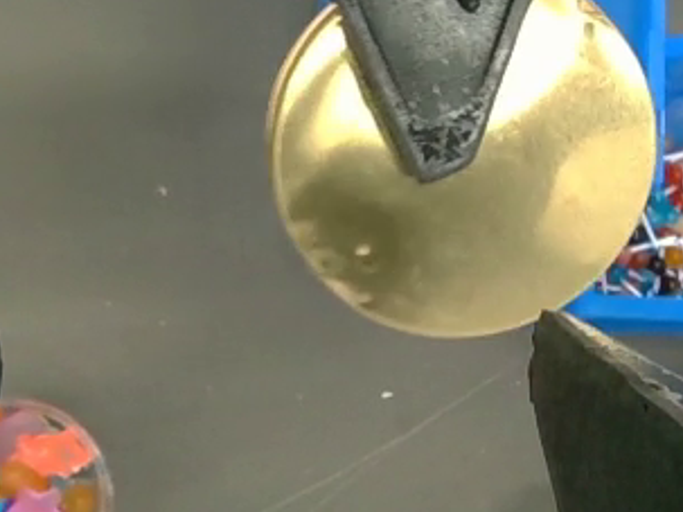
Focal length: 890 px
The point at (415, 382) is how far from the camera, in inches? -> 19.1
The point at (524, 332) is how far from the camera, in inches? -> 20.7
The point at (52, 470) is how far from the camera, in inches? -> 13.3
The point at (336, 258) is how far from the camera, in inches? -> 7.8
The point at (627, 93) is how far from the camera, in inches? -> 7.5
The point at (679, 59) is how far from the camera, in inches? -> 18.8
